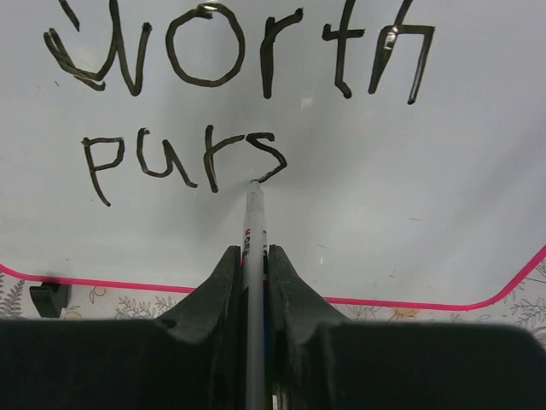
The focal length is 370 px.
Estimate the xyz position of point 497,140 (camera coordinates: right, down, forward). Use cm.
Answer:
(10.4, -3.0, 17.5)

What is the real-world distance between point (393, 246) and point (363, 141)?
82 mm

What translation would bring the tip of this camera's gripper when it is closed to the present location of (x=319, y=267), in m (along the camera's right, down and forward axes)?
(0.037, 0.021, 0.090)

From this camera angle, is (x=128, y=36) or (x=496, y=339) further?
(x=128, y=36)

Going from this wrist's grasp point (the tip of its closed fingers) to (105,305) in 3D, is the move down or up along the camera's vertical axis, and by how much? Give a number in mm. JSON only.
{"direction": "down", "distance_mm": 55}

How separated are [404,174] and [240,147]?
8.3 centimetres

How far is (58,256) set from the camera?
0.745 feet

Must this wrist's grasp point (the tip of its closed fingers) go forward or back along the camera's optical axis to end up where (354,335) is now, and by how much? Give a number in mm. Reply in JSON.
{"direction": "back", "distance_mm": 115}

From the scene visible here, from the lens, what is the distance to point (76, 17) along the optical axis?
0.133m

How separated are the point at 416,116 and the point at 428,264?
113 millimetres

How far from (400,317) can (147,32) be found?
264 mm

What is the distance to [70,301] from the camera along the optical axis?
266 mm

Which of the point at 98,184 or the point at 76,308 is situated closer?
the point at 98,184

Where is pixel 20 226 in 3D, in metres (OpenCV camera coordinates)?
(-0.148, 0.013, 0.208)

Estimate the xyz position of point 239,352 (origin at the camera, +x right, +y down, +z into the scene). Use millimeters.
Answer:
(-8, 36, 90)

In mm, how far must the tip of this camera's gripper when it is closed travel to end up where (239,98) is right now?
66

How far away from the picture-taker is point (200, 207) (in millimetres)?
201

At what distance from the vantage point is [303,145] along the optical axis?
17.4cm

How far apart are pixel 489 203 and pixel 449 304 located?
101 mm

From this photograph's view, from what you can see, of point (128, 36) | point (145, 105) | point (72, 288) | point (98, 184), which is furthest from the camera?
point (72, 288)

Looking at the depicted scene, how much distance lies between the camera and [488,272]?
246mm

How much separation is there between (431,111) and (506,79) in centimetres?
3.0

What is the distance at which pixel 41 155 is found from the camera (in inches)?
6.87

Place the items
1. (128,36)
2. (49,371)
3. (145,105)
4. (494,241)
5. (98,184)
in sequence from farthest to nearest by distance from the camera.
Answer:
(494,241) → (98,184) → (145,105) → (128,36) → (49,371)

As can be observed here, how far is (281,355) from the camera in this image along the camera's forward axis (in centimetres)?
7.1

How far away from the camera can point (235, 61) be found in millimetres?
147

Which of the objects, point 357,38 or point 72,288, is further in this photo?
point 72,288
